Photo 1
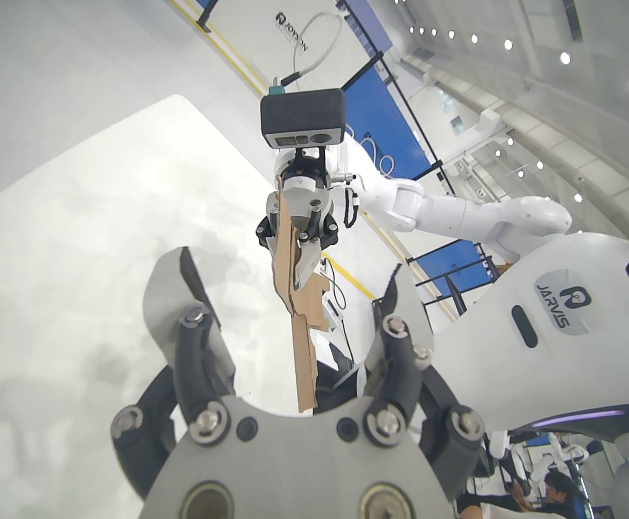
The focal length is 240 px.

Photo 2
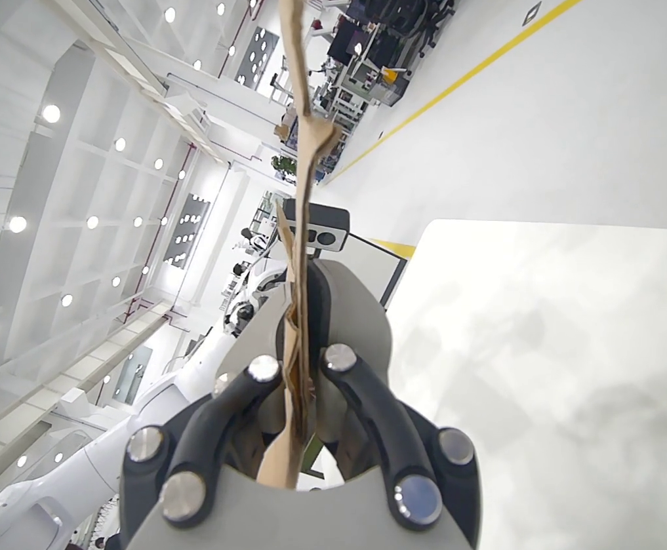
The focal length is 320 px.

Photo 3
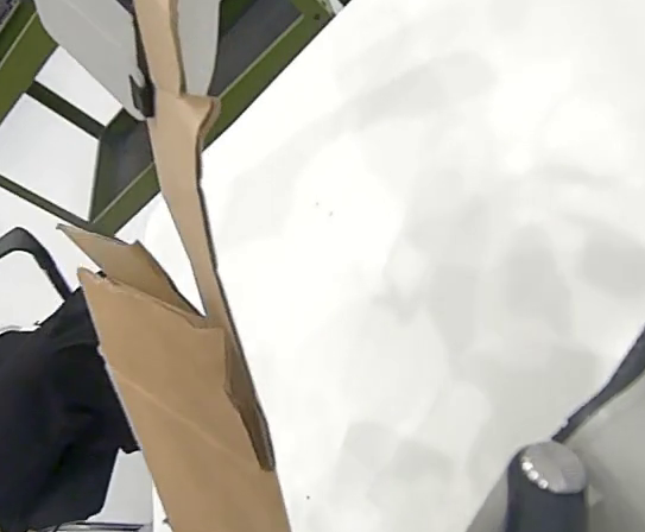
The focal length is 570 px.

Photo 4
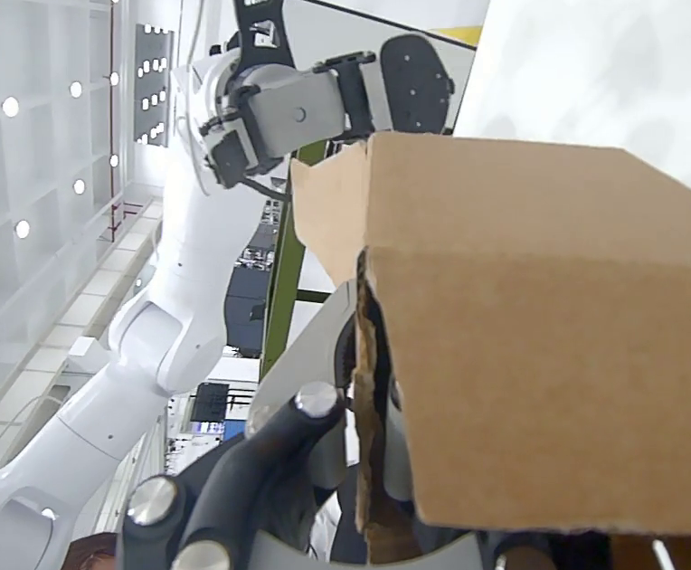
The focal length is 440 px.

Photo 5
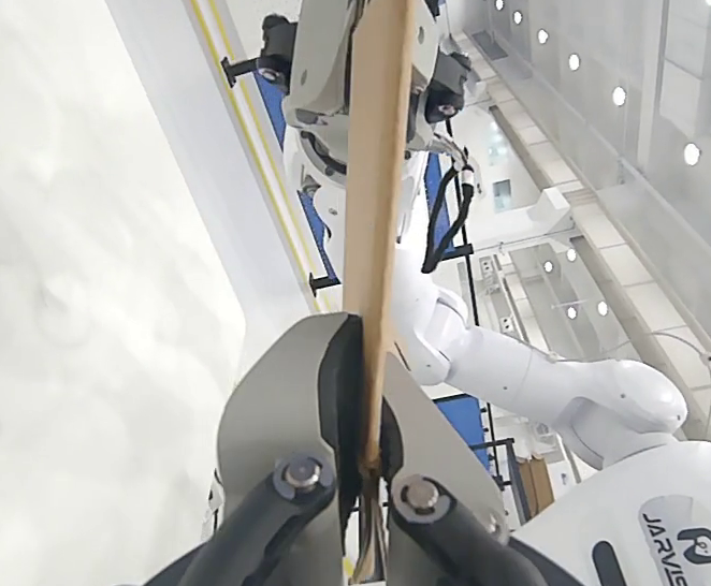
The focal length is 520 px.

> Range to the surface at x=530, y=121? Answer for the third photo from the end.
35.7 cm
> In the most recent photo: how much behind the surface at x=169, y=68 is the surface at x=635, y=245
337.0 cm
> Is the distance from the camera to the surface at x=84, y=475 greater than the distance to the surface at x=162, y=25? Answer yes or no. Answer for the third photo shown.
yes
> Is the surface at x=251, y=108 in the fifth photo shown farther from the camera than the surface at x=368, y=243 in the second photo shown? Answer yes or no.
yes
